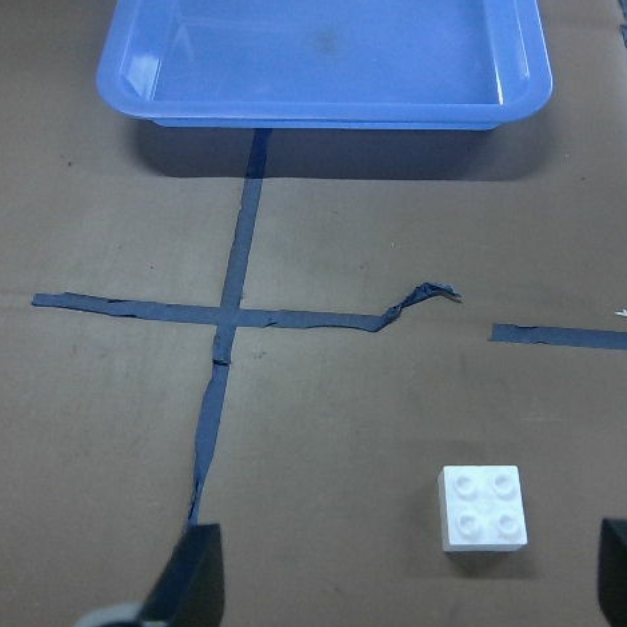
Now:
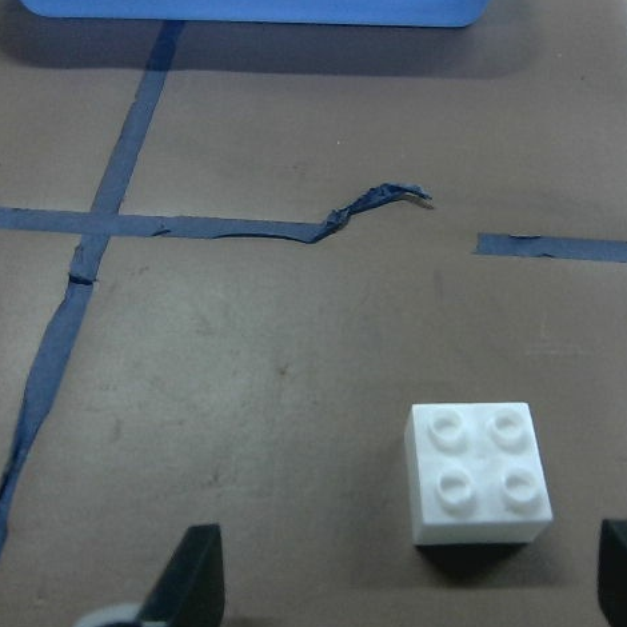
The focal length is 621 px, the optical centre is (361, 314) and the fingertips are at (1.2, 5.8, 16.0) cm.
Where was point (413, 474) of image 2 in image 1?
[443, 512]
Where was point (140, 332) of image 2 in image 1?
[264, 403]
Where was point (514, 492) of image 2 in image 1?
[504, 526]
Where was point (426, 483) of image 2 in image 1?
[451, 519]
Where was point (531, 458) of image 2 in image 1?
[516, 503]
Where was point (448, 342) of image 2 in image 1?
[468, 411]
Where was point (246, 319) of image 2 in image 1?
[332, 393]
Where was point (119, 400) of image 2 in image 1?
[255, 452]
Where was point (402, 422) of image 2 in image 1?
[436, 469]
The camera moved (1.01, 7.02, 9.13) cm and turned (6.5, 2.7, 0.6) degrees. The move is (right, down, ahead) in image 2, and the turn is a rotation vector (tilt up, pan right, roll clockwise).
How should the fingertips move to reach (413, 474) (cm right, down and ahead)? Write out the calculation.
Match in image 1: (443, 512)
Lens distortion: small
Corrected for the turn = (443, 512) rotated by (-6.5, -2.7, -0.6) degrees = (419, 591)
Parallax in y = 591 - 474 = 117 px
Pixels from centre = 591 - 314 = 277 px
Depth = (focal length * move down - pixels from centre * move ahead) / parallax = (621 * 7.02 - 277 * 9.13) / 117 = (4359.42 - 2529.01) / 117 = 1830.41 / 117 = 15.6 cm
Right of the camera = (x - centre x) * depth / focal length = (413 - 361) * 15.6 / 621 = 1.3 cm
Down from the camera = (y - centre y) * depth / focal length = (474 - 314) * 15.6 / 621 = 4.0 cm
Offset = (right, down, depth) - fingertips = (1.3, 4.0, 15.6) - (1.2, 5.8, 16.0) = (0.1, -1.8, -0.4) cm
Would closing now pinch that exact spot? maybe
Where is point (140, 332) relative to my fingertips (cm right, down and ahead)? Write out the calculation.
Match in image 1: (264, 403)
Lens distortion: small
Corrected for the turn = (264, 403) rotated by (-6.5, -2.7, -0.6) degrees = (232, 479)
Parallax in y = 479 - 332 = 147 px
Pixels from centre = 479 - 314 = 165 px
Depth = (focal length * move down - pixels from centre * move ahead) / parallax = (621 * 7.02 - 165 * 9.13) / 147 = (4359.42 - 1506.45) / 147 = 2852.97 / 147 = 19.4 cm
Right of the camera = (x - centre x) * depth / focal length = (140 - 361) * 19.4 / 621 = -6.9 cm
Down from the camera = (y - centre y) * depth / focal length = (332 - 314) * 19.4 / 621 = 0.6 cm
Offset = (right, down, depth) - fingertips = (-6.9, 0.6, 19.4) - (1.2, 5.8, 16.0) = (-8.1, -5.2, 3.4) cm
Would closing now pinch that exact spot? no
